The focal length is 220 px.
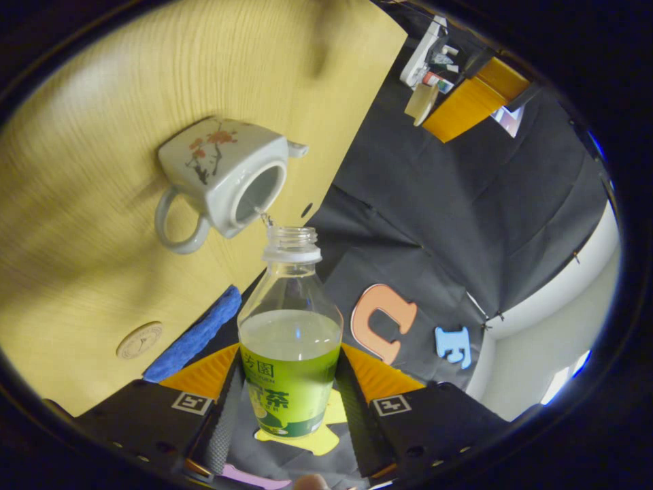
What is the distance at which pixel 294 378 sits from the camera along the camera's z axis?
9.1 centimetres

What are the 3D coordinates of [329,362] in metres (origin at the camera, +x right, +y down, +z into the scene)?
(0.004, 0.072, 0.103)

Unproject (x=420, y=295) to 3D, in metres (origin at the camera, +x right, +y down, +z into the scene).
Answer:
(0.450, 0.259, 0.932)

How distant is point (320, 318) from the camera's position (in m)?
0.103

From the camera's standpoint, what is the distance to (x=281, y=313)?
0.099 meters

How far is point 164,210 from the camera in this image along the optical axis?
106 millimetres

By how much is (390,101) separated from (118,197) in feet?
3.251

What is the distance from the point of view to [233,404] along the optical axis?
0.070 metres

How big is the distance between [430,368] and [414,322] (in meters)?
0.289

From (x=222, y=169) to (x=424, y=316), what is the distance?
40.64 inches

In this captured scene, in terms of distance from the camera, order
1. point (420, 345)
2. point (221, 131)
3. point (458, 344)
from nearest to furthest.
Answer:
point (221, 131) → point (420, 345) → point (458, 344)

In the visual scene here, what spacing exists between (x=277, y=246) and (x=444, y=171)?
3.037 feet

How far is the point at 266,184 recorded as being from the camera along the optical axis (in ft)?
0.469

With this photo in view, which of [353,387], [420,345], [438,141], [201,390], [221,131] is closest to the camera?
[201,390]

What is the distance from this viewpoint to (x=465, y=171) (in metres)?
0.759

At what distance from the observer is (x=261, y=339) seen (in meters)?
0.093

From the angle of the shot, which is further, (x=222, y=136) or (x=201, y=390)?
(x=222, y=136)

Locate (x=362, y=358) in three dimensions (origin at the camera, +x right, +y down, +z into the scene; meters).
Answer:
(0.023, 0.074, 0.109)

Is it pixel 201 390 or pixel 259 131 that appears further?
pixel 259 131

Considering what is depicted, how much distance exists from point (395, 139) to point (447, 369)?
1.248m

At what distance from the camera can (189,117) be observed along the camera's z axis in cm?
10.6

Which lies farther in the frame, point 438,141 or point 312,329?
point 438,141
